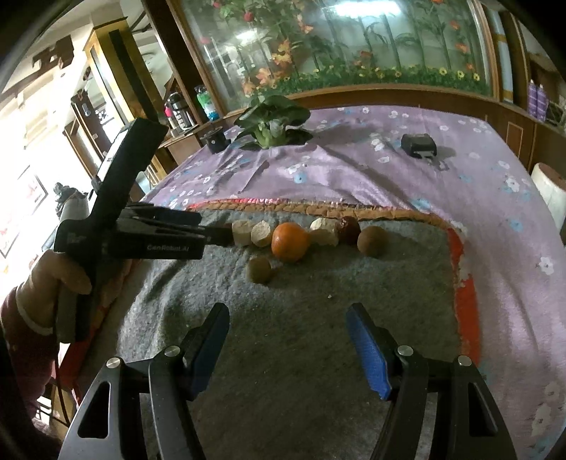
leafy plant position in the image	x=272, y=120
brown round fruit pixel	x=371, y=241
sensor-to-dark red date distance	0.18 meters
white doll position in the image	No white doll visible
